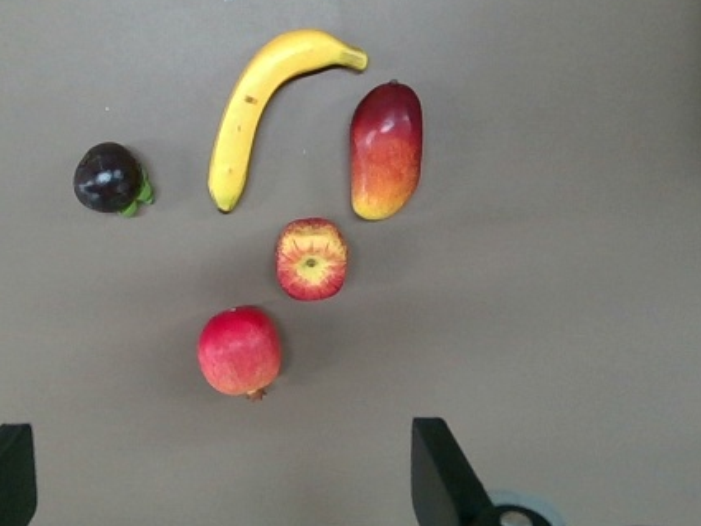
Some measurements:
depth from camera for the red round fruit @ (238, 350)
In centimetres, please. around 56.3 cm
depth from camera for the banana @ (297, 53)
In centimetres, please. around 55.2 cm
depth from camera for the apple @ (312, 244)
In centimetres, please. around 55.2 cm
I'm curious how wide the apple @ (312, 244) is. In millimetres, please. around 61 mm
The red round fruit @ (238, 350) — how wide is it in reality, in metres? around 0.072 m
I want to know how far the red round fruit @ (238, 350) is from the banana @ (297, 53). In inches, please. around 10.4 in
